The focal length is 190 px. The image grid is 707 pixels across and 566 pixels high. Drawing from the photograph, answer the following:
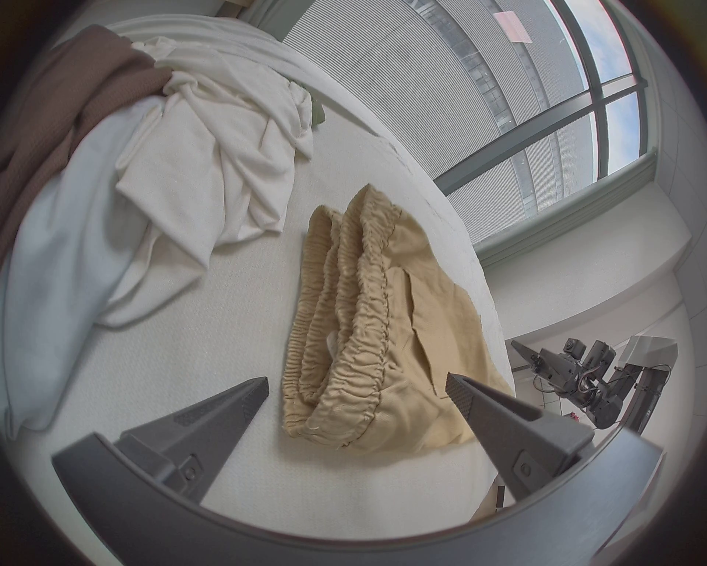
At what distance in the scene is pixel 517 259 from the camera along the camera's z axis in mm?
1530

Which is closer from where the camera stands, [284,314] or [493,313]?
[284,314]

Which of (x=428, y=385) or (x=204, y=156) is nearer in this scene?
(x=204, y=156)

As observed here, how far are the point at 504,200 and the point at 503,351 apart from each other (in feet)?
3.98

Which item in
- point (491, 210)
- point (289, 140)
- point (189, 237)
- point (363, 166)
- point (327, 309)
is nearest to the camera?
point (189, 237)

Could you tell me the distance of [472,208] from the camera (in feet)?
4.29

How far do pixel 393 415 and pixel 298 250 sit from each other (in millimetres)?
123

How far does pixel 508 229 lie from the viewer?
1.36 metres

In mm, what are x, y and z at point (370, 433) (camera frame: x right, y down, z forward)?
(8, 71, 75)

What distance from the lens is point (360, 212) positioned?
118 mm

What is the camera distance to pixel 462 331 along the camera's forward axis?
27.1cm

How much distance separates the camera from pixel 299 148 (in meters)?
0.16

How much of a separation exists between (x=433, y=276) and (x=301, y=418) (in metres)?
0.22

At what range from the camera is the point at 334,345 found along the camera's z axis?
9.1cm

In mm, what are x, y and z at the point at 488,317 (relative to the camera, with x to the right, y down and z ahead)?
(498, 125, 607)

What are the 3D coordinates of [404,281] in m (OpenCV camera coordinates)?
(0.045, -0.002, 0.164)

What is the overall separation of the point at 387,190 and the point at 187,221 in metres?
0.32

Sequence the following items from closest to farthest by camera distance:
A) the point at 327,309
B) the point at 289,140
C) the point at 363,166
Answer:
the point at 327,309
the point at 289,140
the point at 363,166

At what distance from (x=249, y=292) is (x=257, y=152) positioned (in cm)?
9.2

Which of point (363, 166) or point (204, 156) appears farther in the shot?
point (363, 166)

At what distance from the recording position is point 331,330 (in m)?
0.10

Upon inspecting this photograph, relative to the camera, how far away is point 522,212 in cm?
125.5

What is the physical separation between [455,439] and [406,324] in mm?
149
